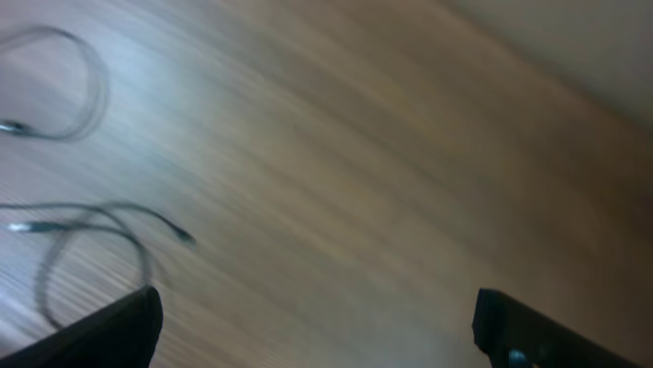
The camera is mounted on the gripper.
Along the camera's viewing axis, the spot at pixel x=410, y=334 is 0.412 meters out.
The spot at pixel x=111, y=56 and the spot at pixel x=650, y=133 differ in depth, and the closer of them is the spot at pixel x=111, y=56.
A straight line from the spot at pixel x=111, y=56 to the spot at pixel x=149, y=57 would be 0.045 meters long.
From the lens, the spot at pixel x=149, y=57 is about 0.413 meters away.
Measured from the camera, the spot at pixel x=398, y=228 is 0.426 meters away.
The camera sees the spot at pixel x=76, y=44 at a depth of 0.404 meters.
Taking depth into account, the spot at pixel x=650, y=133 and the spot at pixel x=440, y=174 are 0.344 meters apart.
